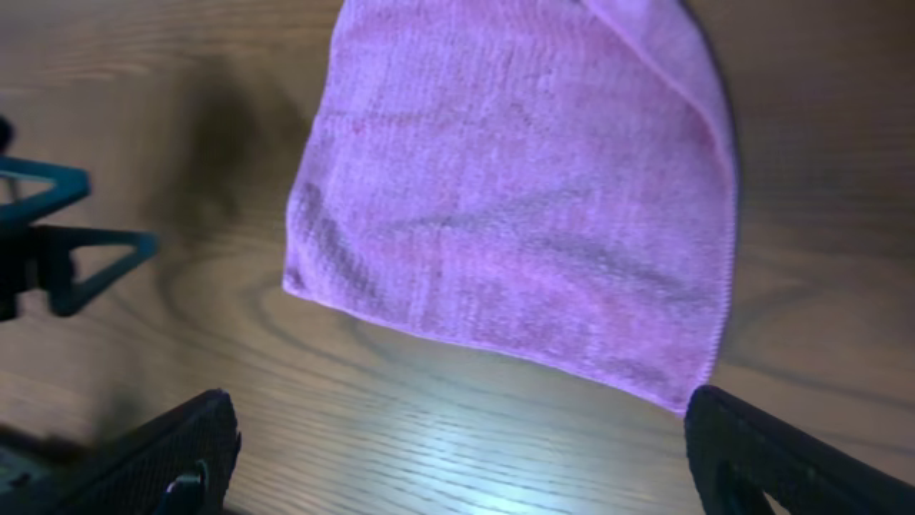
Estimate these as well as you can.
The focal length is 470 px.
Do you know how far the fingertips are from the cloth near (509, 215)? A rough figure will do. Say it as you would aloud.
eight inches
